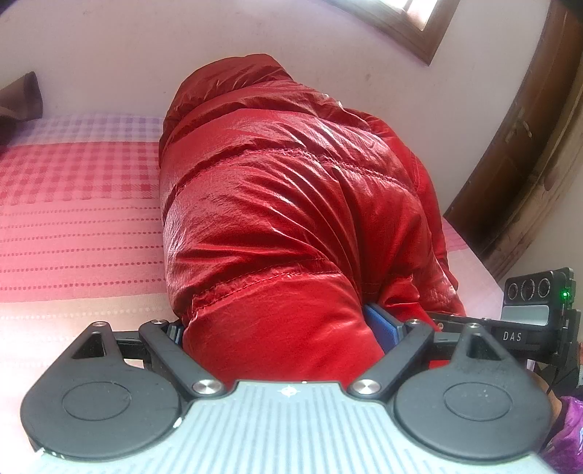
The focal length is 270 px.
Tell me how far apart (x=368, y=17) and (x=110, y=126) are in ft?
1.774

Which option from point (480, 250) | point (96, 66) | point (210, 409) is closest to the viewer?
point (210, 409)

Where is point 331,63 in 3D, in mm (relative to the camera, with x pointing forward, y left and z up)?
(456, -84, 358)

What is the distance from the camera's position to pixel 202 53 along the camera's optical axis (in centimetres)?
37.0

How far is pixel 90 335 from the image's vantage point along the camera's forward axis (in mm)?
77

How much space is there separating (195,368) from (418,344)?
0.235 feet

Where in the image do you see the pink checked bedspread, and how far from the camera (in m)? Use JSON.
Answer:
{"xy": [73, 218], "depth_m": 0.236}

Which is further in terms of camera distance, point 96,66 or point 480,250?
point 480,250

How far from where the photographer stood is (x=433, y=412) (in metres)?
0.046

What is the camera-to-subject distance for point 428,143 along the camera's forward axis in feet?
2.240

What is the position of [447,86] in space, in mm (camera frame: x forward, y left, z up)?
(555, -431, 425)

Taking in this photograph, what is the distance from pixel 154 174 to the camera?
1.144 feet

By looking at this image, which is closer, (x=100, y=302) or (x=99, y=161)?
(x=100, y=302)

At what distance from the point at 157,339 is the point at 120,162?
0.366m

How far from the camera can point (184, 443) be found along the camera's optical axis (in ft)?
0.130

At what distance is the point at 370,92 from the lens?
0.525 m

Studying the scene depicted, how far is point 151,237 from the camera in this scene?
0.875ft

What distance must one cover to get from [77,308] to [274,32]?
1.638 feet
